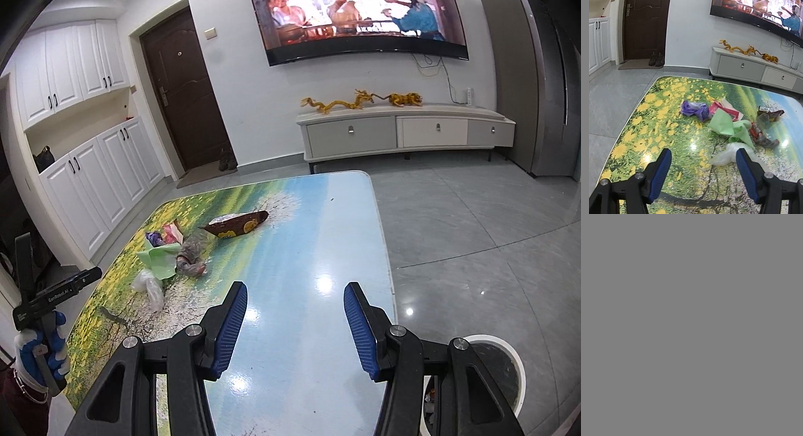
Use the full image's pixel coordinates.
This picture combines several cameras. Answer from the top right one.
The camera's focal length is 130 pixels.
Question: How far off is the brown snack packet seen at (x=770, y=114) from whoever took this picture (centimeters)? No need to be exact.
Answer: Somewhere near 27 cm.

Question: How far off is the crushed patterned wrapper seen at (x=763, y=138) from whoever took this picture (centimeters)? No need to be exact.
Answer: Somewhere near 22 cm.

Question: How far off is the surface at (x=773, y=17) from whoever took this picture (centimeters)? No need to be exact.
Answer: Somewhere near 112 cm.

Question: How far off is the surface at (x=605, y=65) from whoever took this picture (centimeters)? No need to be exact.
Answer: Somewhere near 175 cm.

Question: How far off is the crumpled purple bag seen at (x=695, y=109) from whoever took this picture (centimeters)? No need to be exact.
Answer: Somewhere near 28 cm.

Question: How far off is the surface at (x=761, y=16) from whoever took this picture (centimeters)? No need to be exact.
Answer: Somewhere near 115 cm.

